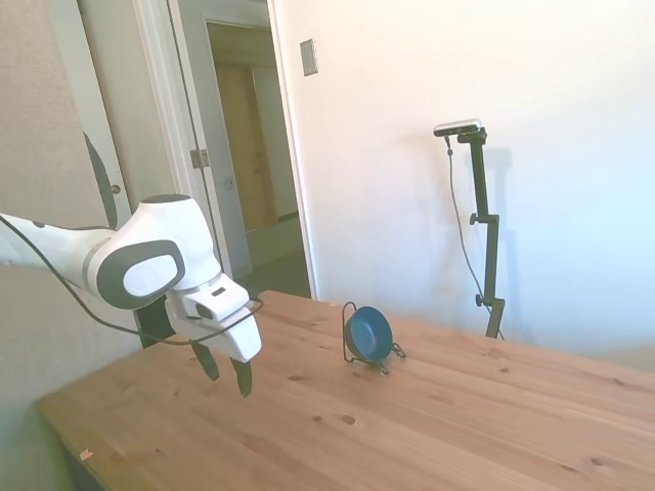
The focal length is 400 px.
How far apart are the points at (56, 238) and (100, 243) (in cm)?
7.2
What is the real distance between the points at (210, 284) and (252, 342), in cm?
10.6
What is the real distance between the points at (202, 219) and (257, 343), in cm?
20.2
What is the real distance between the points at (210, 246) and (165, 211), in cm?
8.5
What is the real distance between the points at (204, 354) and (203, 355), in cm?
0.2
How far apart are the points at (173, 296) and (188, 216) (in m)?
0.125
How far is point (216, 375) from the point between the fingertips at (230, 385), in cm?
4.0
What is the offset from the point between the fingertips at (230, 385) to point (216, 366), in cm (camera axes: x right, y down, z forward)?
-3.1, -2.6, 2.2
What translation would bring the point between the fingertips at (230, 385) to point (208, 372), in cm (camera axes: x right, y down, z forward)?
-4.2, -1.9, 0.9
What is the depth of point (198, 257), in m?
0.582
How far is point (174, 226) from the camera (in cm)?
55.3
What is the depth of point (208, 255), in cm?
59.8
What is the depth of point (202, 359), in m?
0.711
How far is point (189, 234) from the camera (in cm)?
56.8
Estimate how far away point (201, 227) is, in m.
0.583
